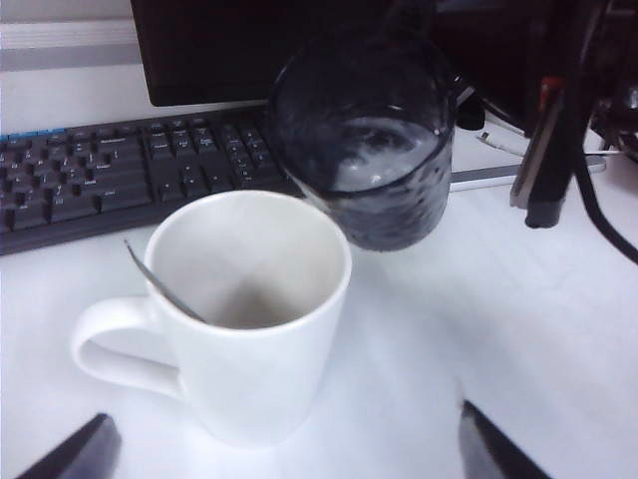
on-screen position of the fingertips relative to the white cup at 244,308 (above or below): below
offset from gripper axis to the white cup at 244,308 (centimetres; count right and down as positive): [-4.1, 8.4]
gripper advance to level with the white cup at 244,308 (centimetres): 14.7
